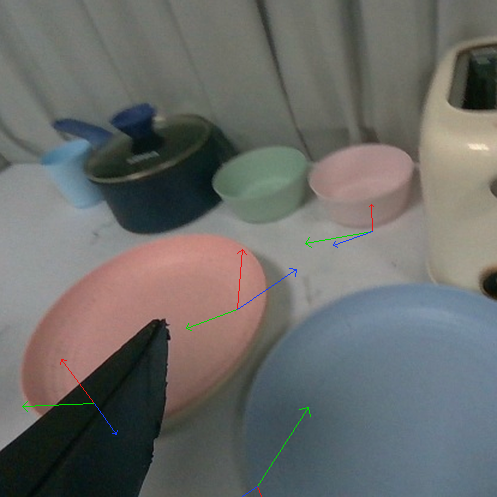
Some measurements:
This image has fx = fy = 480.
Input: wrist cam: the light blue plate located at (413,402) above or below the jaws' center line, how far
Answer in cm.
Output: 21.6 cm down.
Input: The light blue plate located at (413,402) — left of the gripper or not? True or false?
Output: False.
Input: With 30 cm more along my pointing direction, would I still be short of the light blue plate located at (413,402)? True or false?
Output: False.
